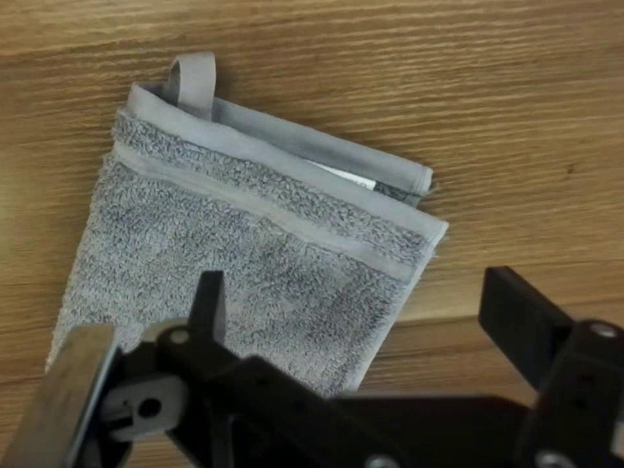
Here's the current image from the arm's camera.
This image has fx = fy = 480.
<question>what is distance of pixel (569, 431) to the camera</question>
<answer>The depth is 78mm.</answer>
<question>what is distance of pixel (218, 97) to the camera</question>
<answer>The depth is 227mm.</answer>
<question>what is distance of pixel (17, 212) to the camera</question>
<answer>The depth is 243mm.</answer>
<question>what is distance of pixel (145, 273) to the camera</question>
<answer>The depth is 250mm.</answer>
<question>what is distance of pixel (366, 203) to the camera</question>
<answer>The depth is 237mm.</answer>
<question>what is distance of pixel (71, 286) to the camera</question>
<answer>The depth is 248mm.</answer>
